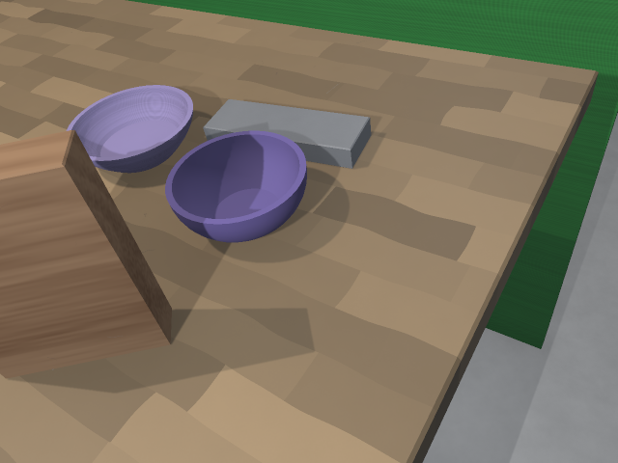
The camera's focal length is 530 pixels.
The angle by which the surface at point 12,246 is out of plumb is 0°.
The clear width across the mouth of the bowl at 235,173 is 3 inches.
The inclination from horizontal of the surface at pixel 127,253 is 90°.
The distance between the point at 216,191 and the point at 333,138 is 3 inches.
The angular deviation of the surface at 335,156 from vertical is 0°.
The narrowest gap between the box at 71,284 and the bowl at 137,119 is 4 inches.
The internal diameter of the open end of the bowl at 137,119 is 3 inches.
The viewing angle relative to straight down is 45°.
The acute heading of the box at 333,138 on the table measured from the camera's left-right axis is 24°.
